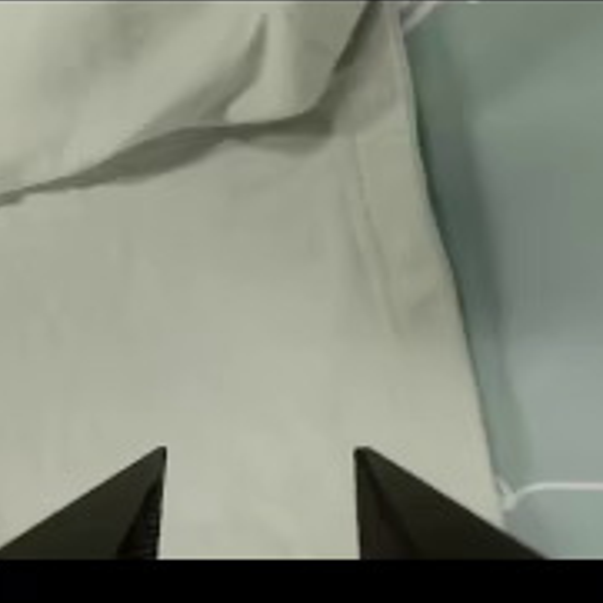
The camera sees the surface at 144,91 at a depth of 23 cm.
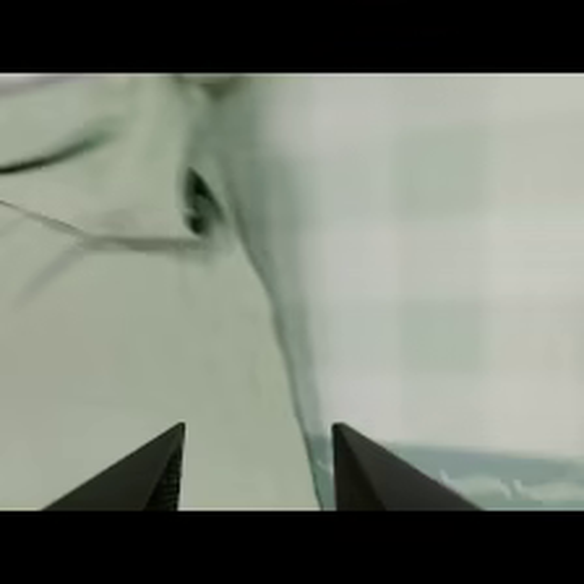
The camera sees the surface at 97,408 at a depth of 41 cm.
